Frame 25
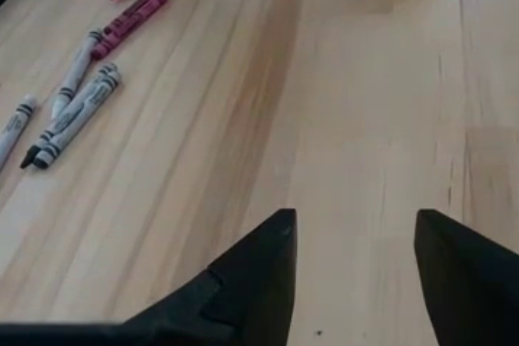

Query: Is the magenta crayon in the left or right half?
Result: Left.
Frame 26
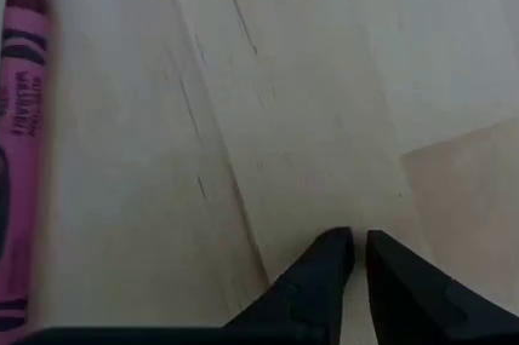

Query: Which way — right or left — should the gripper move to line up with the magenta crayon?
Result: Left.
